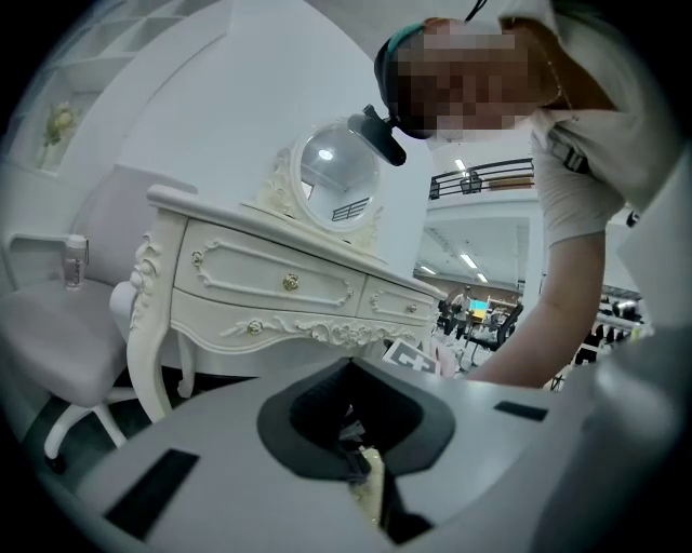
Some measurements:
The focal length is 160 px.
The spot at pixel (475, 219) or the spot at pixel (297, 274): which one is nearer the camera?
the spot at pixel (297, 274)
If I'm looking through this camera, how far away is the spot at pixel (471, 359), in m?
1.83 m
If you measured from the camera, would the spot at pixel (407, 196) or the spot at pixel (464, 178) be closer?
the spot at pixel (407, 196)
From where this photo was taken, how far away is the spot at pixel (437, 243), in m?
4.01 m
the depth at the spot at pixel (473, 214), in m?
2.29 m
